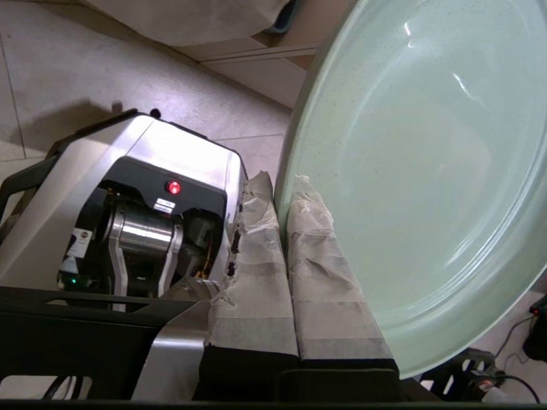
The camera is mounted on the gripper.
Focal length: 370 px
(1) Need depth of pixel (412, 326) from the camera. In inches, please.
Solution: Approximately 7.4 inches.
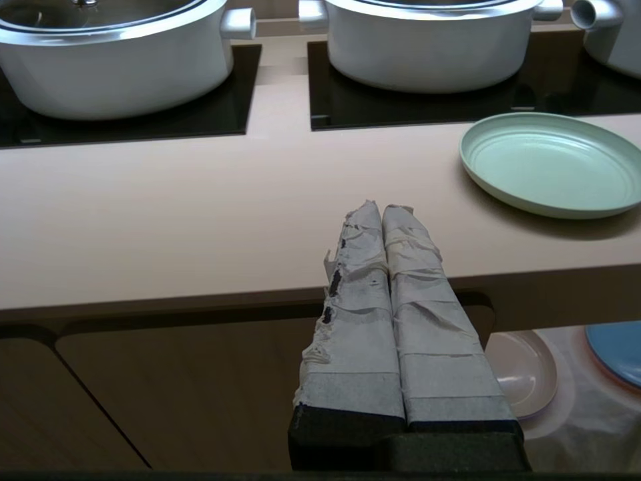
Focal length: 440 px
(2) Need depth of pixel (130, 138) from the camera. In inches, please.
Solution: Approximately 22.8 inches.
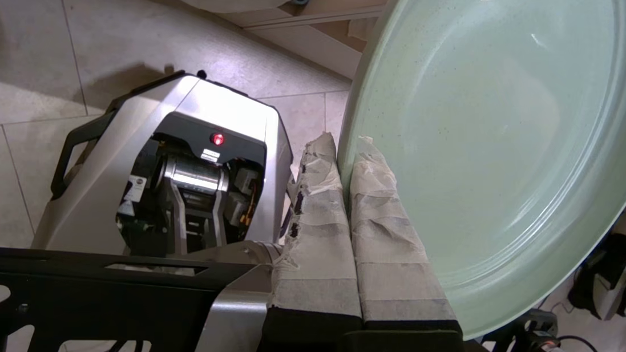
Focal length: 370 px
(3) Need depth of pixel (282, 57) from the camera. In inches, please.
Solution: Approximately 45.1 inches.
